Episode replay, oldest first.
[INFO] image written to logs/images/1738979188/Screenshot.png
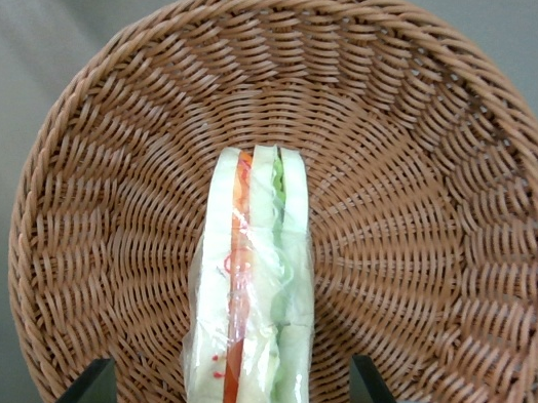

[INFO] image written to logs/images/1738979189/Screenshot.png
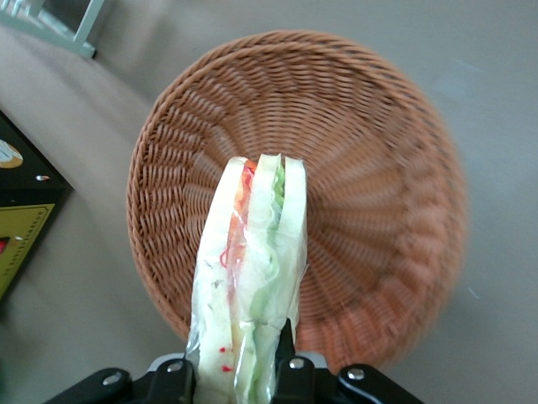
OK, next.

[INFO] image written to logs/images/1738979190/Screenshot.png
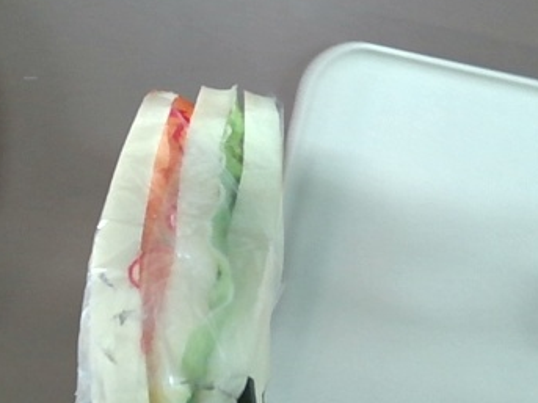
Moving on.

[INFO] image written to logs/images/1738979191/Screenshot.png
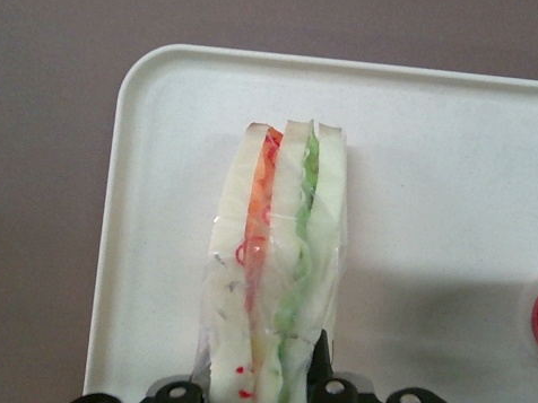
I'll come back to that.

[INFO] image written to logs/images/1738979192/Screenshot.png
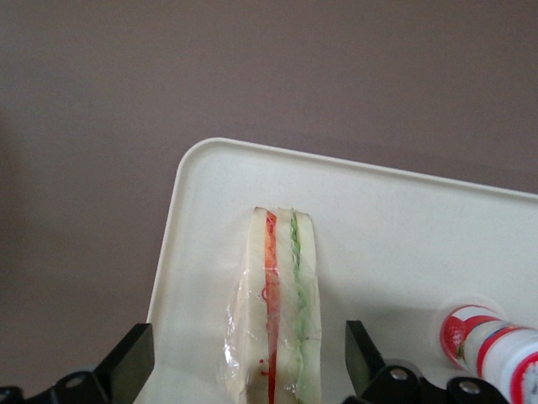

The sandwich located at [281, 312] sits 19.1 centimeters from the camera.
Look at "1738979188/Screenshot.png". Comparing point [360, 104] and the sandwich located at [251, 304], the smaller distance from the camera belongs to the sandwich located at [251, 304].
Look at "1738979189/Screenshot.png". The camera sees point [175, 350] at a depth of 39.2 centimeters.
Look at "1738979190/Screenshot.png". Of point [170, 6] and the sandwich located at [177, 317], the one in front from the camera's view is the sandwich located at [177, 317].
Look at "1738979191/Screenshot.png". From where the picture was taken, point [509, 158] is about 21.8 centimeters away.
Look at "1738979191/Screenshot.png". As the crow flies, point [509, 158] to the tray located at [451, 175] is 3.1 centimeters.
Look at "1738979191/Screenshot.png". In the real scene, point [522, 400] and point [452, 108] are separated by 15.6 centimeters, point to point.
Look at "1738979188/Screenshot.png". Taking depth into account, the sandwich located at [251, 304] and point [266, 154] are 9.4 centimeters apart.
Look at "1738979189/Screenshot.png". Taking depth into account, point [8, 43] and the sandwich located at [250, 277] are 51.8 centimeters apart.
